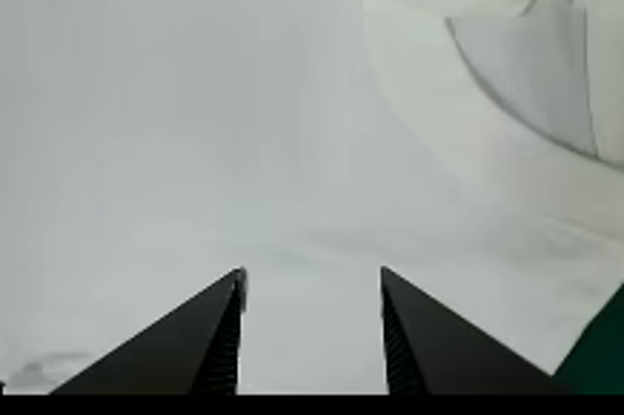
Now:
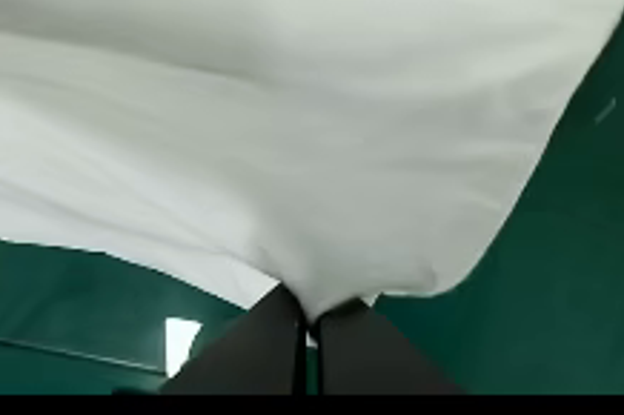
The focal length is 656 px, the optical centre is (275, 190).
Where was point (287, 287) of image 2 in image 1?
on the gripper
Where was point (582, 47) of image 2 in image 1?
out of view
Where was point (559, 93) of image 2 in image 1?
out of view
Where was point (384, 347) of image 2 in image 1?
on the gripper
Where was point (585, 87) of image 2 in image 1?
out of view
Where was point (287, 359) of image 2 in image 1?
on the gripper
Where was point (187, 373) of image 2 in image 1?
on the gripper
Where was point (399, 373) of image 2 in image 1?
on the gripper
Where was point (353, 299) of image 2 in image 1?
on the gripper
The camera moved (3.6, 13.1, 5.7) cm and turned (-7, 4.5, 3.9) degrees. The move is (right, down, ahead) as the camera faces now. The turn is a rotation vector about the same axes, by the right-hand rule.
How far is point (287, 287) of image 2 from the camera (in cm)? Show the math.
In image 1: it moves with the camera, so can't triangulate
Estimated depth: about 15.2 cm
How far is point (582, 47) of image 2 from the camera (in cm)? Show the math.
In image 1: out of view, so can't triangulate
Estimated depth: about 23.8 cm
